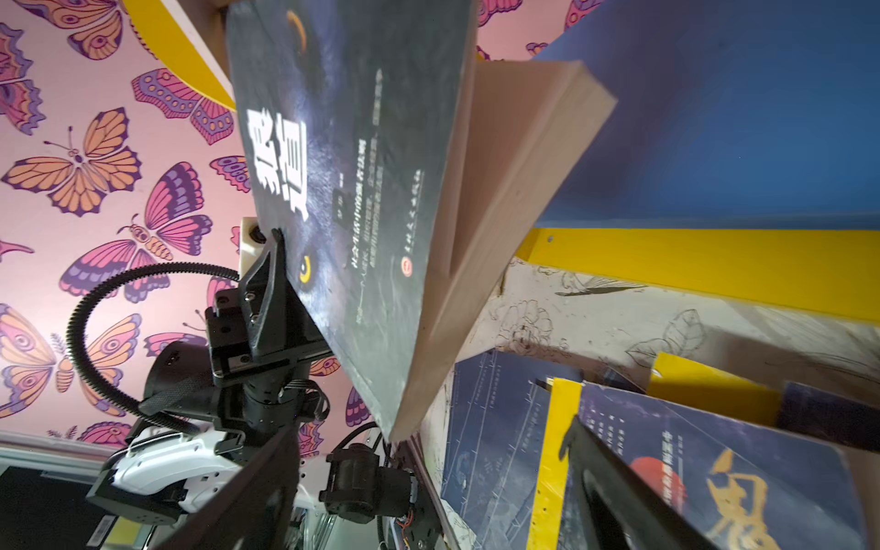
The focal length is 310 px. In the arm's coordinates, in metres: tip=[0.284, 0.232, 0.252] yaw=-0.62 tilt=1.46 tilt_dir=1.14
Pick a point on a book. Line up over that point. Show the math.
Book: at (356, 166)
Going straight down, the gripper lands at: (735, 525)
Gap right in the picture ≈ 0.034 m (measured parallel to the ground, though from here the point appears left of the landing spot)
Gap up in the picture ≈ 0.068 m
Picture right, in the arm's axes = (cos(yaw), sin(yaw)) = (cos(-0.62), sin(-0.62)) = (0.814, -0.581)
Picture up, in the arm's axes = (-sin(yaw), cos(yaw)) = (0.581, 0.814)
Move = gap right × picture right + gap up × picture up = 0.034 × (0.814, -0.581) + 0.068 × (0.581, 0.814) = (0.067, 0.036) m
Goal = tip + move = (0.284, 0.232) + (0.067, 0.036) = (0.351, 0.268) m
Length of the move = √(0.067² + 0.036²) = 0.076 m
Lined up to begin with (within 0.02 m)? 0.076 ≥ 0.02, so no
